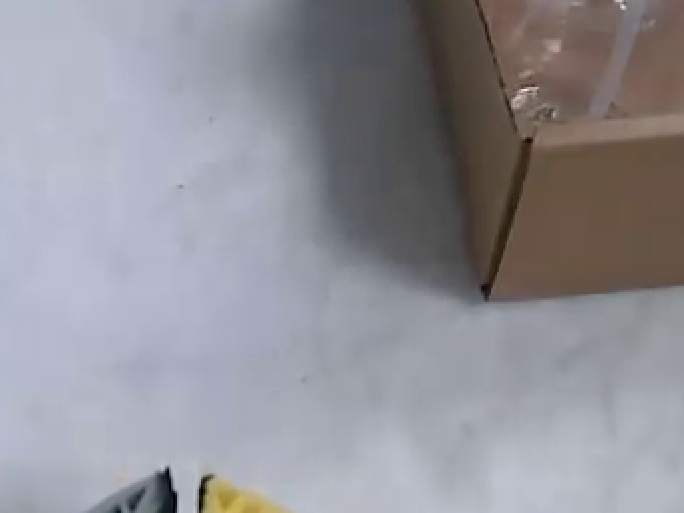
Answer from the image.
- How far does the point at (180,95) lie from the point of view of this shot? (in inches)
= 9.6
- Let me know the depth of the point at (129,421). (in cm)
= 19.2
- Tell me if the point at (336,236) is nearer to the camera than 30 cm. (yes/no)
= yes
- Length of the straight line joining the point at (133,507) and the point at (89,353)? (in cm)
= 8.7
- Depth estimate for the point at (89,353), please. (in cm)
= 20.2
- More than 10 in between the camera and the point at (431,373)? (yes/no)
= no
